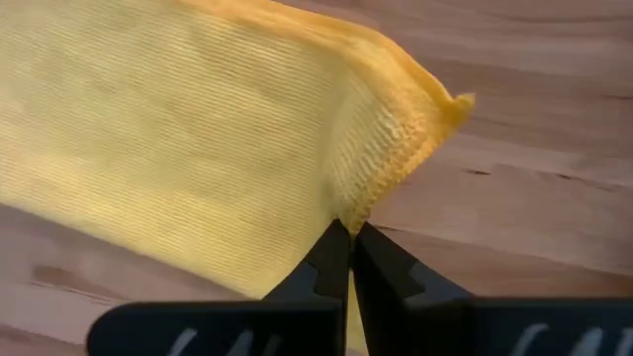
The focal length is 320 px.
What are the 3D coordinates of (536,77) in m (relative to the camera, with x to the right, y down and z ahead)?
(0.101, -0.046, 0.144)

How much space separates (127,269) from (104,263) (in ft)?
0.054

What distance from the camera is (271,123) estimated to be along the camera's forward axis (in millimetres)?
164

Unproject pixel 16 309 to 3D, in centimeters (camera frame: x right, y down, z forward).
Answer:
(-21.2, 9.3, 23.0)

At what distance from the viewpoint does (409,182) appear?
0.164 meters

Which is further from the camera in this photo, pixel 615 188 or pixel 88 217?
pixel 88 217

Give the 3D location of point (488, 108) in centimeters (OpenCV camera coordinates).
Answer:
(8.2, -3.3, 15.0)

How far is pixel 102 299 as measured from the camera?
0.215 metres

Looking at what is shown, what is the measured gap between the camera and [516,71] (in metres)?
0.145

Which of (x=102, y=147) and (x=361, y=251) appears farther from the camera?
(x=102, y=147)

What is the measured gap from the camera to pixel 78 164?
18.7 centimetres

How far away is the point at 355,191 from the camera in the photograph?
0.368ft

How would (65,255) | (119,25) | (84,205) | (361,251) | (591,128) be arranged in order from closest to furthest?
(361,251) < (591,128) < (119,25) < (84,205) < (65,255)

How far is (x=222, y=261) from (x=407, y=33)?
0.494 ft

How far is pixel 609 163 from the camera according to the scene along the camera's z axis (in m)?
0.147

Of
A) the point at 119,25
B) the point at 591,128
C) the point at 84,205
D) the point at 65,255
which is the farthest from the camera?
the point at 65,255

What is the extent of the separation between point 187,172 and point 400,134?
122 millimetres

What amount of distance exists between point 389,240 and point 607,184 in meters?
0.136

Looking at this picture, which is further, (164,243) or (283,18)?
(164,243)

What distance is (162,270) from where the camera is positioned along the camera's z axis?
0.657 feet

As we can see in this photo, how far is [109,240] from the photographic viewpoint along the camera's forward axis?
0.192m

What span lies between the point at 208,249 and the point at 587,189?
0.643 feet

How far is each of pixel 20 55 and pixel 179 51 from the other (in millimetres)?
95
